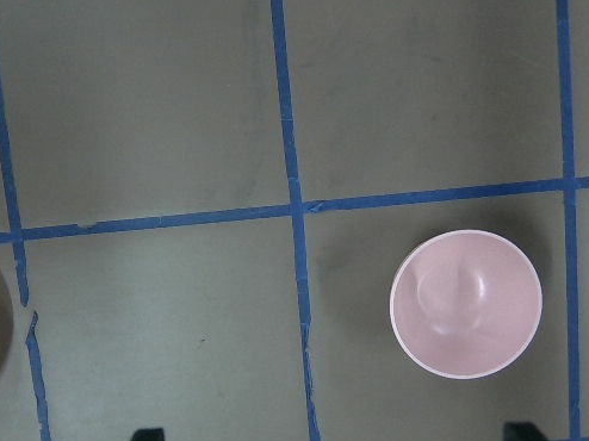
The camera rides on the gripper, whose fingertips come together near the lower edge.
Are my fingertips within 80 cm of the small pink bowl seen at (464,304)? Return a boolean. true
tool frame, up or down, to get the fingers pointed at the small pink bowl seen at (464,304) down
